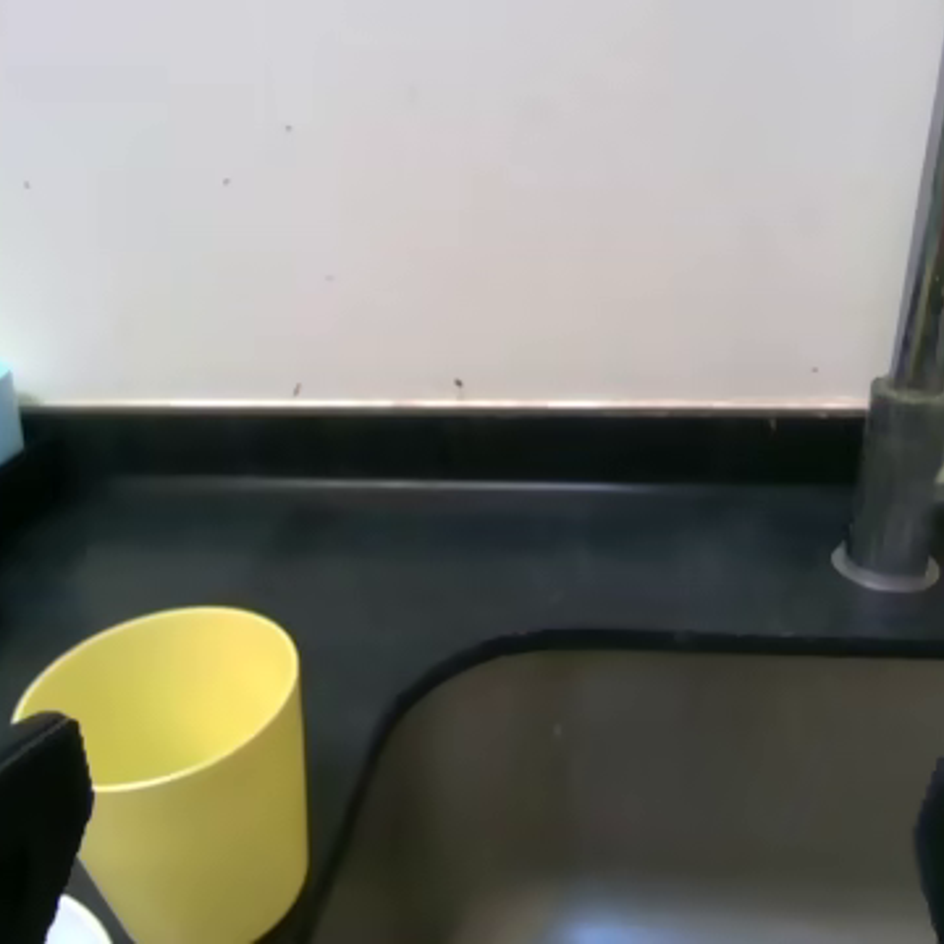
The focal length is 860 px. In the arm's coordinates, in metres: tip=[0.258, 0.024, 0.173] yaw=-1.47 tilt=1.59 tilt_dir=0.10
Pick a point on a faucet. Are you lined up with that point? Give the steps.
Faucet: at (929, 468)
Where the gripper would land, going straight down: below the image
Gap right in the image ≈ 0.176 m
Gap up in the image ≈ 0.274 m
Image right, in the arm's axes = (cos(yaw), sin(yaw)) = (cos(-1.47), sin(-1.47)) = (0.101, -0.995)
Image up, in the arm's axes = (-sin(yaw), cos(yaw)) = (0.995, 0.101)
Move = gap right × image right + gap up × image up = 0.176 × (0.101, -0.995) + 0.274 × (0.995, 0.101) = (0.290, -0.147) m
New position = tip + move = (0.258, 0.024) + (0.290, -0.147) = (0.548, -0.123) m
Length of the move = √(0.290² + (-0.147)²) = 0.325 m
Lined up (within 0.02 m)? 0.325 ≥ 0.02, so no
